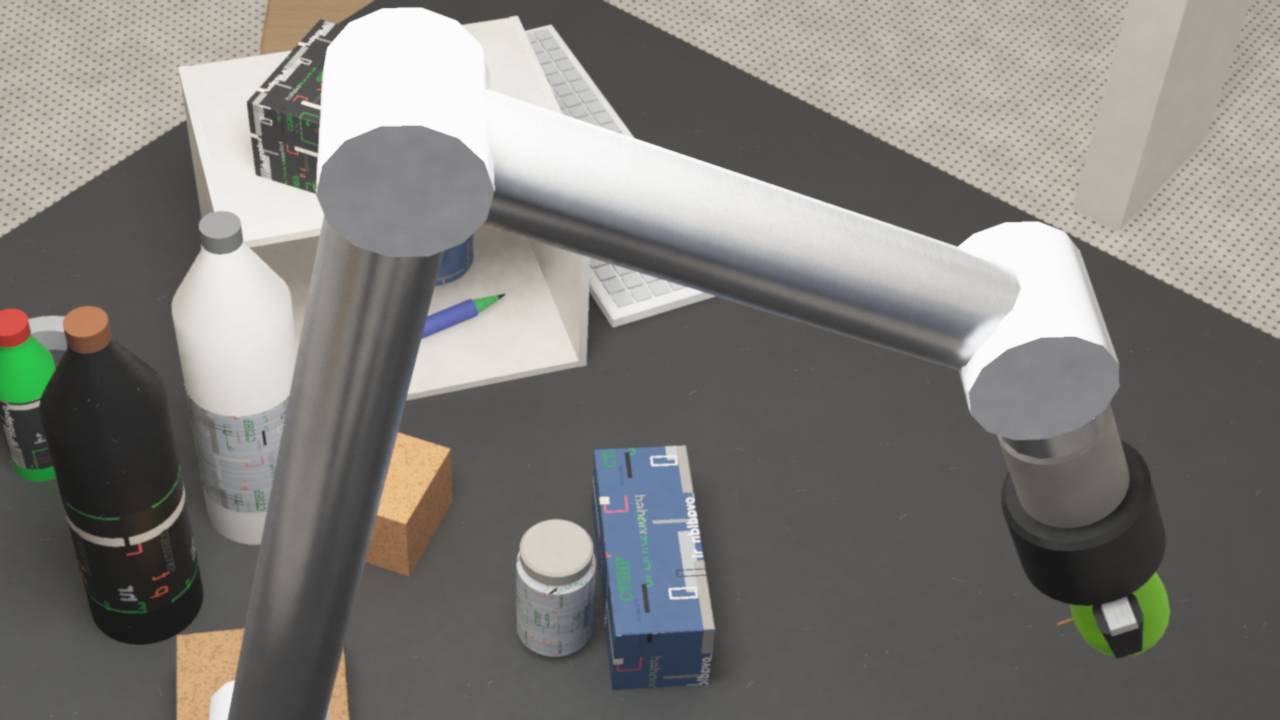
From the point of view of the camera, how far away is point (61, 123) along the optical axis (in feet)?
10.594

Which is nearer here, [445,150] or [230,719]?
[445,150]

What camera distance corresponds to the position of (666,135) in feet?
6.517

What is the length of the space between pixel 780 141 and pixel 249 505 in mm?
712

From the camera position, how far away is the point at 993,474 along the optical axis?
1683mm

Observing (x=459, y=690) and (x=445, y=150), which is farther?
(x=459, y=690)

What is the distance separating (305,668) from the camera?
111.8cm

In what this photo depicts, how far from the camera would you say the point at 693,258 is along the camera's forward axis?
2.993ft

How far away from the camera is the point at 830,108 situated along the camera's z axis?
334.9cm

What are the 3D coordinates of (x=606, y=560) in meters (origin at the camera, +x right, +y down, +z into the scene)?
(-0.026, 0.155, 1.508)

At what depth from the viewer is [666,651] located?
147.9 cm

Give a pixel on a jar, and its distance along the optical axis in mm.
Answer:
(555, 588), 1465 mm

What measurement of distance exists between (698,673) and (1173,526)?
17.50 inches

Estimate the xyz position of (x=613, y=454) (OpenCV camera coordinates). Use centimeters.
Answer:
(-2.2, 7.7, 158.3)

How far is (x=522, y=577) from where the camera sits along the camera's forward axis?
58.04 inches

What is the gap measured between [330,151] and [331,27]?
79.6 cm

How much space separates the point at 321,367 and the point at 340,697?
0.542 m

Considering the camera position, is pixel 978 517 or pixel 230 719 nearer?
pixel 230 719
